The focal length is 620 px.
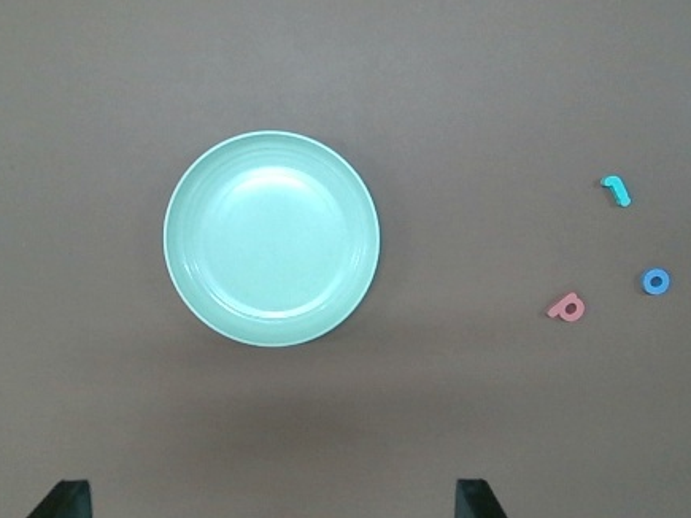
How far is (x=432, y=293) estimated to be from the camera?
596mm

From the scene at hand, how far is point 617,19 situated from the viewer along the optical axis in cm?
57.4

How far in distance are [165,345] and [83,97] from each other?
0.811 ft

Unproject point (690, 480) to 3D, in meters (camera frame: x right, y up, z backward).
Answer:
(0.344, -0.222, -0.628)

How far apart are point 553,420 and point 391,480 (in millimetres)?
171

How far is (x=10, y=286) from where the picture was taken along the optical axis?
0.58m

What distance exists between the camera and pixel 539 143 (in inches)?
23.00

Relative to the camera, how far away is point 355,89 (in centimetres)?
57.2

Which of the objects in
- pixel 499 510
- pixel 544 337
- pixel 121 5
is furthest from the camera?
pixel 544 337

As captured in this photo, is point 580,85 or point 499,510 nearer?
point 499,510

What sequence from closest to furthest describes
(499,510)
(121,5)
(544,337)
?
(499,510) < (121,5) < (544,337)

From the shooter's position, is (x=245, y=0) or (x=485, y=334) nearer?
(x=245, y=0)

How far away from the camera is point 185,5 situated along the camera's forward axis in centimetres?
55.7

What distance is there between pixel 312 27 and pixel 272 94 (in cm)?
7.0

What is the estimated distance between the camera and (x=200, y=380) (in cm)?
59.7

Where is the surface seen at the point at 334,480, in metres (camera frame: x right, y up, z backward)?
(-0.012, -0.221, -0.613)

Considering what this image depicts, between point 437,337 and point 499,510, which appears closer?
point 499,510

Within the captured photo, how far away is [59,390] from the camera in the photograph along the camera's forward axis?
23.33 inches

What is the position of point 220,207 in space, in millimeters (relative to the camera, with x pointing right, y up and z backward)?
(-119, 49, -576)

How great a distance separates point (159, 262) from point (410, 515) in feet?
1.16

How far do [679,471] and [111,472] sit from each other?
56.7cm

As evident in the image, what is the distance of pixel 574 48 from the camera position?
22.66 inches

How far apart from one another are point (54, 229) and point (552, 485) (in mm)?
549
